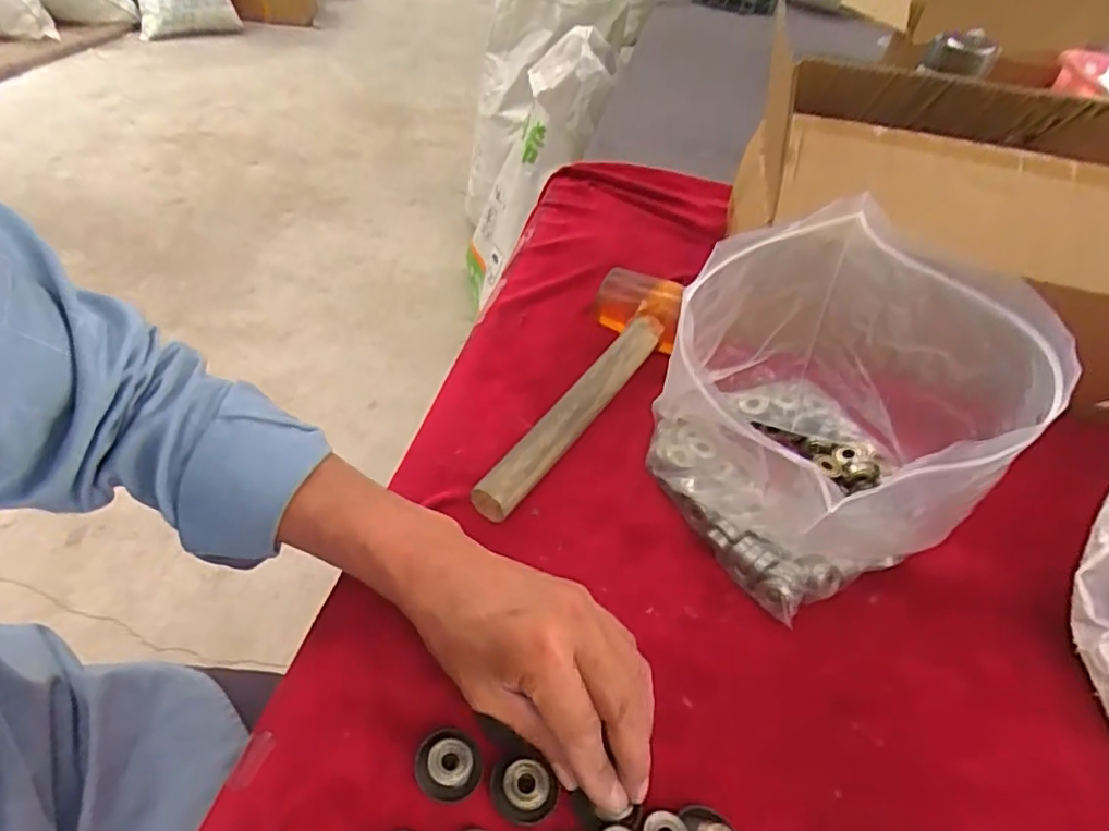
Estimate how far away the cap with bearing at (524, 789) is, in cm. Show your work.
Endpoints: (524, 753), (524, 824)
Actual size ≈ 3.4 cm
Apparent size = 824 - 753 = 71 px
Focal length ≈ 650 px
Distance from the camera = focal length * actual size / apparent size = 650 * 3.4 / 71 = 31.1 cm
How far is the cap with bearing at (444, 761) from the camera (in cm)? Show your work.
Endpoints: (448, 729), (448, 802)
Actual size ≈ 3.6 cm
Apparent size = 802 - 729 = 73 px
Distance from the camera = focal length * actual size / apparent size = 650 * 3.6 / 73 = 32.1 cm
